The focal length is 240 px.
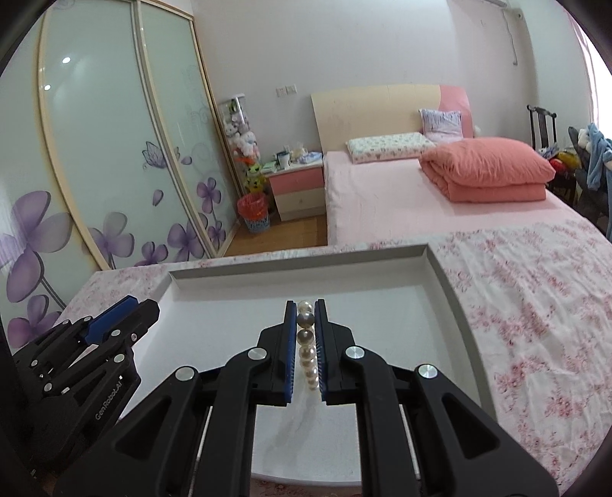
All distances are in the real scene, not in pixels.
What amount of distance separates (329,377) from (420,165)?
1.548m

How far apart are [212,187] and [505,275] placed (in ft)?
6.408

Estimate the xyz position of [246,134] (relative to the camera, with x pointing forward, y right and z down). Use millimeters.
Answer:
(1817, -512, -976)

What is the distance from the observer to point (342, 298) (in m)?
0.237

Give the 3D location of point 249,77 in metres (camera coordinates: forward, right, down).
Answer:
(1.676, -0.503, -1.542)

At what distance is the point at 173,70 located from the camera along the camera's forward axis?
1190 mm

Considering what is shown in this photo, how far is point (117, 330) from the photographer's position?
0.102 m

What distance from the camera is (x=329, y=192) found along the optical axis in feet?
4.270

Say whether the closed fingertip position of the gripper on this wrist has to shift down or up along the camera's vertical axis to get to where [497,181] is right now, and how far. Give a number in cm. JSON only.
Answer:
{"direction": "up", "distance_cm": 34.0}

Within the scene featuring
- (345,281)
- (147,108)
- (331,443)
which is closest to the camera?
(331,443)

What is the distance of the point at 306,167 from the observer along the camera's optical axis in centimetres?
178.8

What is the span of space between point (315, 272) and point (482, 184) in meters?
1.005

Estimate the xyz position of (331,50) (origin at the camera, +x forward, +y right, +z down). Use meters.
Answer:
(1.504, 0.225, -1.711)

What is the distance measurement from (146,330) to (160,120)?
1.545m

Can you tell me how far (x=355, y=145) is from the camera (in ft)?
5.517

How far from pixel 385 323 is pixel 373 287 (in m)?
0.048

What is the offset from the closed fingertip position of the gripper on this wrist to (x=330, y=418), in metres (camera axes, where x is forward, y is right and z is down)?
(0.009, 0.017, 0.088)

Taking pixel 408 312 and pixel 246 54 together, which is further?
pixel 246 54

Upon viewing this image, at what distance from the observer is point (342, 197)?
119.3 cm

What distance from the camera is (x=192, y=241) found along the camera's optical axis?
1.502 metres

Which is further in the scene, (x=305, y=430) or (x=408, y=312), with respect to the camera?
(x=408, y=312)

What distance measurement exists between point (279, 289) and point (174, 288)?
0.155 meters

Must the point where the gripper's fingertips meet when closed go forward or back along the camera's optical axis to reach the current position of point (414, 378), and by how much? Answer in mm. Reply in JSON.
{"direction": "back", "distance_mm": 69}

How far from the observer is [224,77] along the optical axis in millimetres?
1673

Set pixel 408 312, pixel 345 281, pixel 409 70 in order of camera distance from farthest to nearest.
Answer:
pixel 409 70 → pixel 345 281 → pixel 408 312

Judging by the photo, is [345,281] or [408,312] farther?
[345,281]

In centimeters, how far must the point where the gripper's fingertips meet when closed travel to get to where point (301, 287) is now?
13.0
